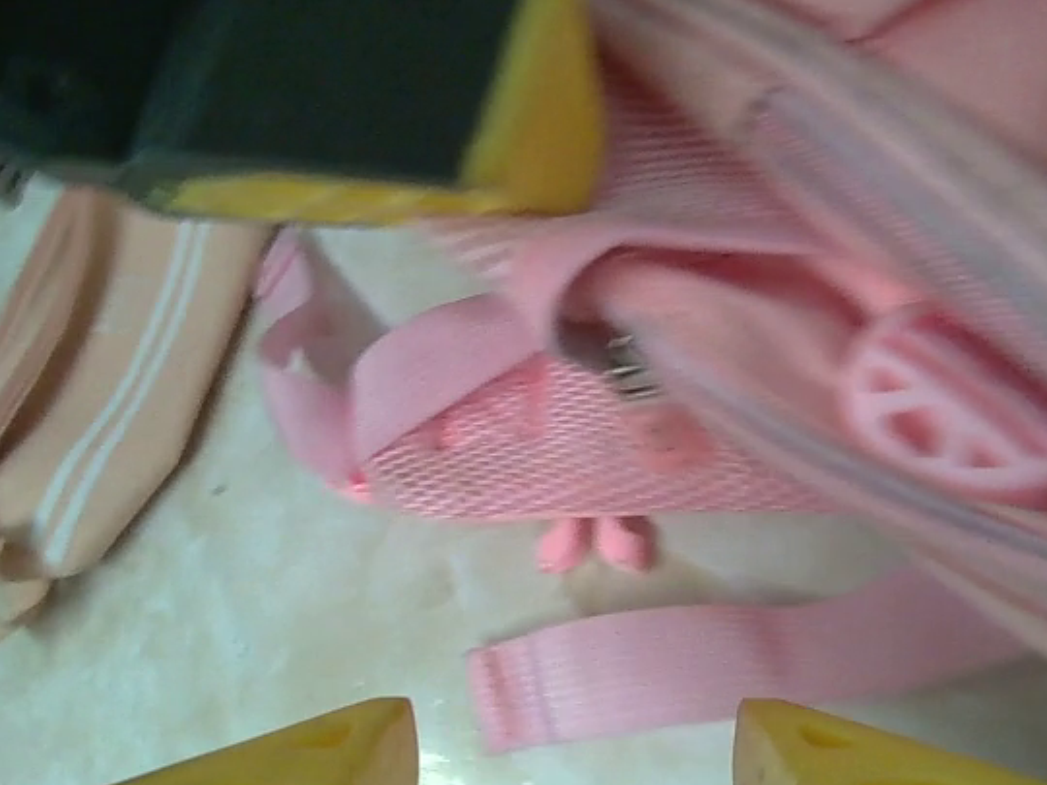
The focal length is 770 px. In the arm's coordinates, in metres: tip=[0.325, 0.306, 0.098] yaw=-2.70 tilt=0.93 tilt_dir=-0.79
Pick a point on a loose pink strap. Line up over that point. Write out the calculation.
Loose pink strap: pixel (729, 656)
Where the gripper would land: (739, 755)
Offset right in the image: about 0.000 m
Offset up in the image: about 0.021 m
Image right, in the arm's axes = (cos(yaw), sin(yaw)) = (cos(-2.70), sin(-2.70)) = (-0.904, -0.427)
Image up, in the arm's axes = (-sin(yaw), cos(yaw)) = (0.427, -0.904)
Move = offset right * image right + offset up * image up = 0.000 * (-0.904, -0.427) + 0.021 * (0.427, -0.904) = (0.009, -0.019) m
Goal = tip + move = (0.325, 0.306) + (0.009, -0.019) = (0.334, 0.287) m
Length of the move = sqrt(0.009^2 + (-0.019)^2) = 0.021 m
Already lined up (within 0.02 m)? 0.021 >= 0.02, so no
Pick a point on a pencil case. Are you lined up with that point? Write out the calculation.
Pencil case: pixel (90, 442)
Where the gripper would land: (739, 755)
Offset right in the image: about -0.218 m
Offset up in the image: about 0.106 m
Image right, in the arm's axes = (cos(yaw), sin(yaw)) = (cos(-2.70), sin(-2.70)) = (-0.904, -0.427)
Image up, in the arm's axes = (-sin(yaw), cos(yaw)) = (0.427, -0.904)
Move = offset right * image right + offset up * image up = -0.218 * (-0.904, -0.427) + 0.106 * (0.427, -0.904) = (0.242, -0.003) m
Goal = tip + move = (0.325, 0.306) + (0.242, -0.003) = (0.567, 0.303) m
Length of the move = sqrt(0.242^2 + (-0.003)^2) = 0.242 m
Lined up (within 0.02 m)? 0.242 >= 0.02, so no
